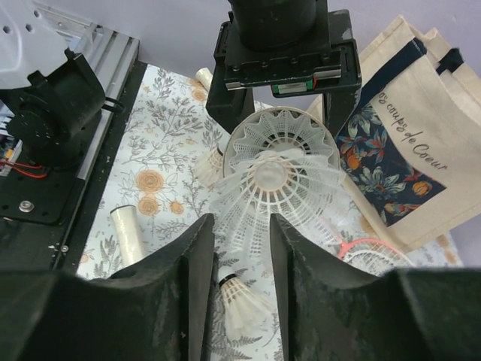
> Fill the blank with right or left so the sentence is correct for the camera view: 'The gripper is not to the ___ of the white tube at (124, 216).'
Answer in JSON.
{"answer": "left"}
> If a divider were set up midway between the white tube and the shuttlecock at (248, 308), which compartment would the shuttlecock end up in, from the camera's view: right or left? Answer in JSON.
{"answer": "right"}
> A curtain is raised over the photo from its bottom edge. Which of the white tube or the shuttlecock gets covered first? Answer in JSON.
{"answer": "the shuttlecock"}
